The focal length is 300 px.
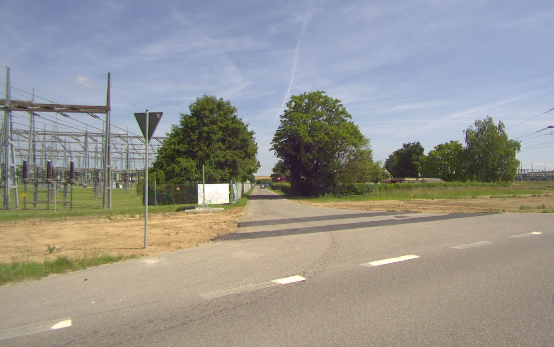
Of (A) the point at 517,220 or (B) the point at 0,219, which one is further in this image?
(B) the point at 0,219

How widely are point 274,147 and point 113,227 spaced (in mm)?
35150

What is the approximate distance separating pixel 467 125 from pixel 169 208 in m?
76.2

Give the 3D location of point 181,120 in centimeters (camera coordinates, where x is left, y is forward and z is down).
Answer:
(1162, 3637, -614)

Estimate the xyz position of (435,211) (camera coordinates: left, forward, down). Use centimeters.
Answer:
(-888, 1683, 206)

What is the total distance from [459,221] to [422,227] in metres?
2.80

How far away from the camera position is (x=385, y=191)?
4091 centimetres

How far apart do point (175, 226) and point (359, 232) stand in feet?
22.7

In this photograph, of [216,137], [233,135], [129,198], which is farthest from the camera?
[129,198]

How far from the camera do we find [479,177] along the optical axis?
69.7m

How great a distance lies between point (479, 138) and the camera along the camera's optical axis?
70.1 m

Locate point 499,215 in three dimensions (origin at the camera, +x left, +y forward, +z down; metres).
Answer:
(-10.02, 13.48, 1.82)

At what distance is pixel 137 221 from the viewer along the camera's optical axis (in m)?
13.1

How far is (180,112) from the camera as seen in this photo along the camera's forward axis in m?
38.8

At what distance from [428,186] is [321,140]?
22.7 metres

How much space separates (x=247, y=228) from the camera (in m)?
11.1

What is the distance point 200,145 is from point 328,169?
17.1m

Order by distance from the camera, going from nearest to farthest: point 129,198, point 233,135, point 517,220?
point 517,220 < point 233,135 < point 129,198

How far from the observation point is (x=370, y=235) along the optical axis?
8576 millimetres

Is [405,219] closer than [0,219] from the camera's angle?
Yes

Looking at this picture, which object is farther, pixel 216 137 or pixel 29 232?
pixel 216 137

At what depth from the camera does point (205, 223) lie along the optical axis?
12.2 metres

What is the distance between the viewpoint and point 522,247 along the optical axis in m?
6.64
